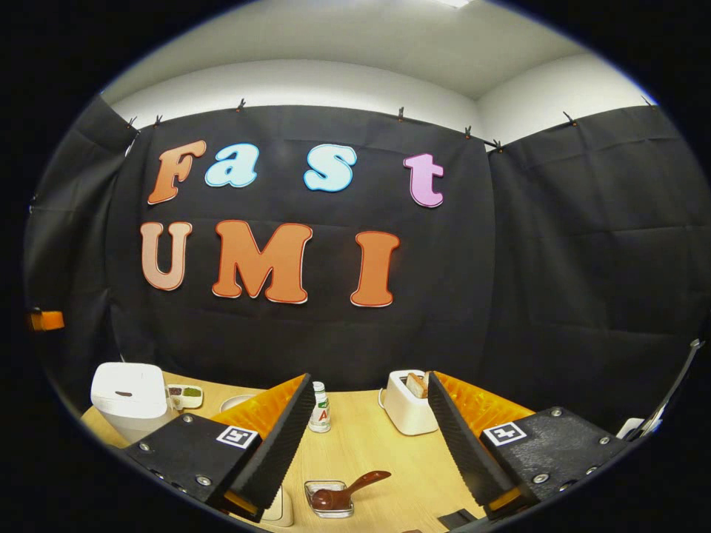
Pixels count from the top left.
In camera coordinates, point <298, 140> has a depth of 81cm.
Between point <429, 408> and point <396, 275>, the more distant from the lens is point <396, 275>.
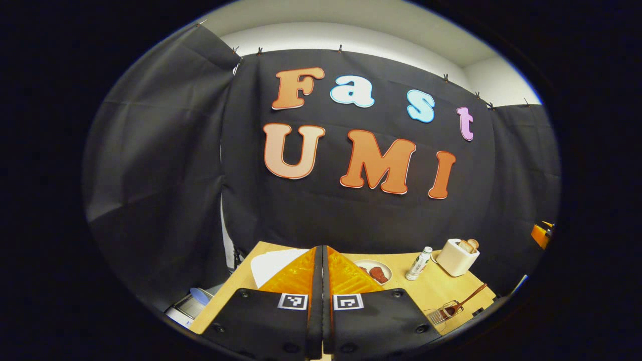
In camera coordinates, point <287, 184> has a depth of 81cm.
